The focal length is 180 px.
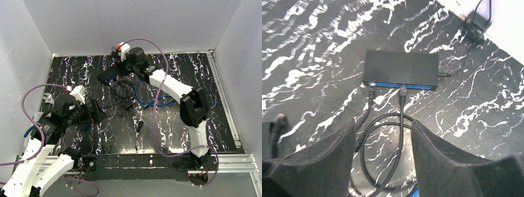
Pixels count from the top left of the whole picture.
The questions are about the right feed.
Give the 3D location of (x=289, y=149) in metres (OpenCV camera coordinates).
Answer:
(-0.195, 0.096, 0.322)

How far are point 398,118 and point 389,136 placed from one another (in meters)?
0.036

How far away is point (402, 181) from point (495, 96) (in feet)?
0.766

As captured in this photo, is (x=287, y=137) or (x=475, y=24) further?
(x=475, y=24)

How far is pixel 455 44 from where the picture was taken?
1.229 feet

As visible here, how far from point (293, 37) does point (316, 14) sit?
7.6cm

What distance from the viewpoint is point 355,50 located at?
376 mm

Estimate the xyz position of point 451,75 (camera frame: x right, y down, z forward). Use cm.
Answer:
(11.5, -4.6, 35.6)

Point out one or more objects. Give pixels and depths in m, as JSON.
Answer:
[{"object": "black switch", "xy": [400, 69], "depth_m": 0.340}]

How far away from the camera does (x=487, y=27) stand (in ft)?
1.234

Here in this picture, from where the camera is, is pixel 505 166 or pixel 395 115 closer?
pixel 505 166

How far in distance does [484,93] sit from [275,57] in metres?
0.440

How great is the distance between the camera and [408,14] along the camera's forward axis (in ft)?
1.306

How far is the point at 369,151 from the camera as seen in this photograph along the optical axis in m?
0.320

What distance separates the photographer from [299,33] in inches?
15.39

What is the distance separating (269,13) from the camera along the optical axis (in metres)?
0.408

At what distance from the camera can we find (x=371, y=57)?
0.350 meters

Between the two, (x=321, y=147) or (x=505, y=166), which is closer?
(x=505, y=166)
